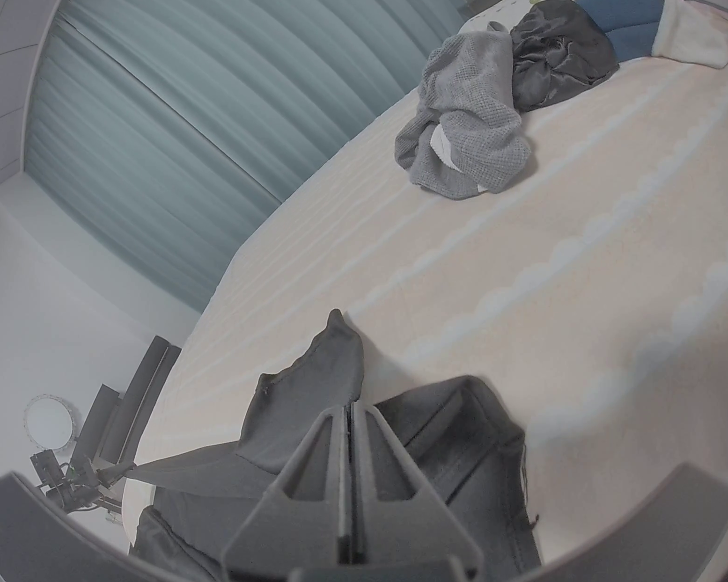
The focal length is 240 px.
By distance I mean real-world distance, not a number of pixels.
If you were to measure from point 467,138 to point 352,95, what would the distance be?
4.179ft

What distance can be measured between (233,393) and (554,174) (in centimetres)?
46.5

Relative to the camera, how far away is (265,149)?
49.08 inches

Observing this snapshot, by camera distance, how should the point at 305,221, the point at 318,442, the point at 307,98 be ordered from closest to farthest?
the point at 318,442
the point at 305,221
the point at 307,98

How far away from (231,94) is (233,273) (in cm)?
105.3

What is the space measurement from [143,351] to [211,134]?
74.96 inches

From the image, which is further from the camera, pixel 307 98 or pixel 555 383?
pixel 307 98

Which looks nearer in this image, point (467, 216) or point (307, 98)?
point (467, 216)

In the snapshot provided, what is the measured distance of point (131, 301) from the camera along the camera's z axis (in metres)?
1.633

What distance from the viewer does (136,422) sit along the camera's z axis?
1279 mm

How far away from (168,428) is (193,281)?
76.54 inches

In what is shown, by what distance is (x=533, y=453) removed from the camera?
8.9 cm

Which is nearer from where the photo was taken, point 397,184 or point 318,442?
point 318,442

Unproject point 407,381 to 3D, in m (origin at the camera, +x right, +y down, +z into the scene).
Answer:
(0.029, 0.060, 0.157)

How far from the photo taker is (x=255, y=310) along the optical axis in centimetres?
46.6

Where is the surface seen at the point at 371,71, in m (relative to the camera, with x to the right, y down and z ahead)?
(0.060, -1.136, 0.988)

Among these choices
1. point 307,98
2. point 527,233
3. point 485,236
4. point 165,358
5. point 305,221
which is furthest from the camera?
point 165,358

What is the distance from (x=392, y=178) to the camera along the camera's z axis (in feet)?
1.245

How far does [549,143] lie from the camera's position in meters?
0.183

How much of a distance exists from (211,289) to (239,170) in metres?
1.243

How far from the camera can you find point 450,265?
0.628 feet

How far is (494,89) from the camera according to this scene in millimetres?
170

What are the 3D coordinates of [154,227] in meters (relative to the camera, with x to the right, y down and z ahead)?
(-1.728, -0.523, 1.548)
